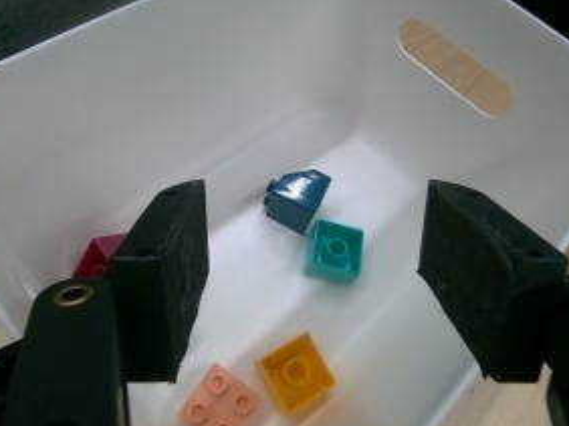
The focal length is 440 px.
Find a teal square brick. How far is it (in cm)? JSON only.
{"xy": [339, 239], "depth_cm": 27.7}
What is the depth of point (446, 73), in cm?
40.9
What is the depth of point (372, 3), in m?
0.27
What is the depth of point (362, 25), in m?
0.29
